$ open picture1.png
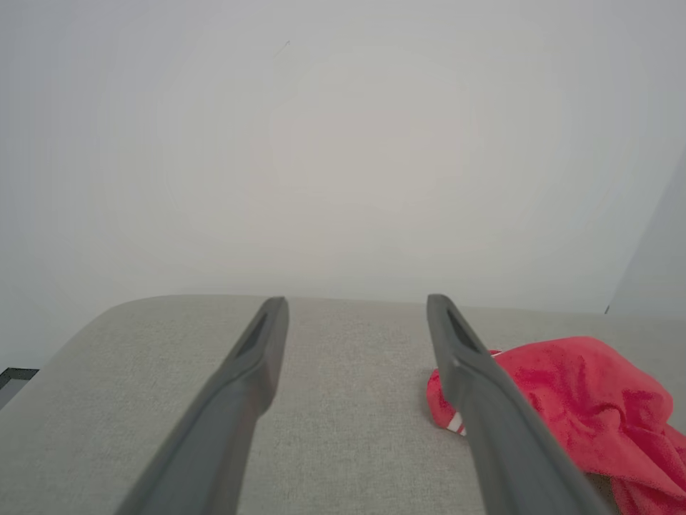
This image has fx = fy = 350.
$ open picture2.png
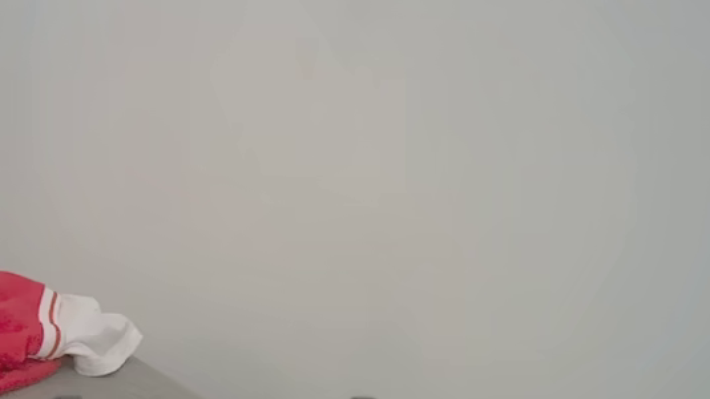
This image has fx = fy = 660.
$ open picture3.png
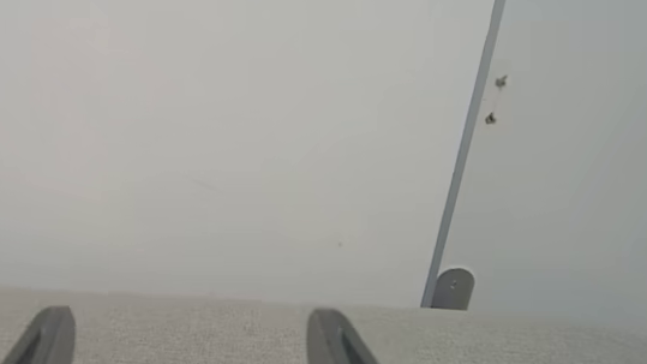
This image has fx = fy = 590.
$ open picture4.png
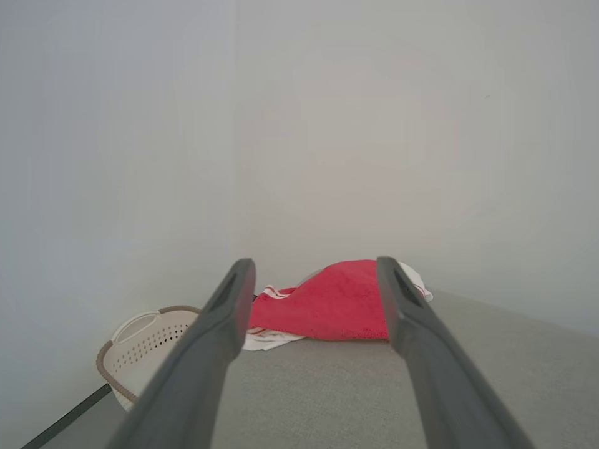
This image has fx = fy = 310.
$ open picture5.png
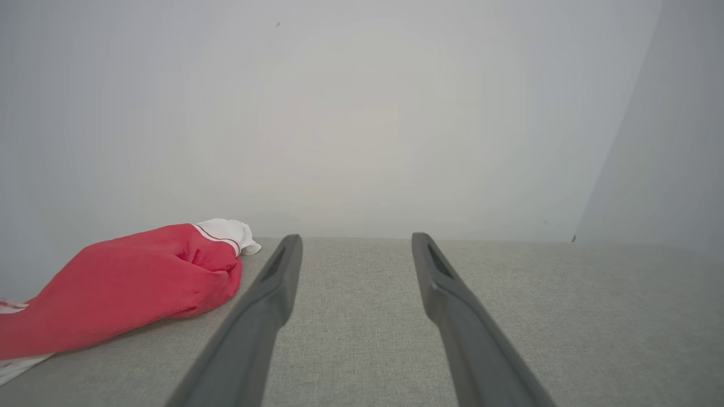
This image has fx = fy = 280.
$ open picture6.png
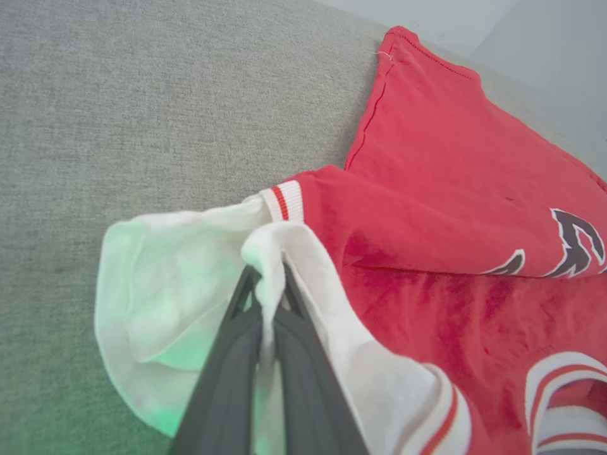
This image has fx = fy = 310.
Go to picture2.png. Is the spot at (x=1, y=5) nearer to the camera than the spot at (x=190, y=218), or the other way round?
The spot at (x=190, y=218)

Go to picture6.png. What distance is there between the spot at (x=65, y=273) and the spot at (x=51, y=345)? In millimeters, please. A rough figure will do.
23 millimetres

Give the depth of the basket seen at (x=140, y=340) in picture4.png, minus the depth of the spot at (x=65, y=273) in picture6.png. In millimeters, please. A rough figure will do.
619 millimetres

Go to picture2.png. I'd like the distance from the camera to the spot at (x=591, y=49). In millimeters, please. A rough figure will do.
518 millimetres

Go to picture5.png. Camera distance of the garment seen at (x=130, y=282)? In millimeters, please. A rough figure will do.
263 millimetres

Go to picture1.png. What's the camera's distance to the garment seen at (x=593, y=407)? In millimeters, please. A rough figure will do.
245 millimetres

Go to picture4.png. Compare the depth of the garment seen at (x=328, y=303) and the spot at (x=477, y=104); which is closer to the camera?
The garment seen at (x=328, y=303)

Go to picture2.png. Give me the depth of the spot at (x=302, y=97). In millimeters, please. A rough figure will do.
636 millimetres

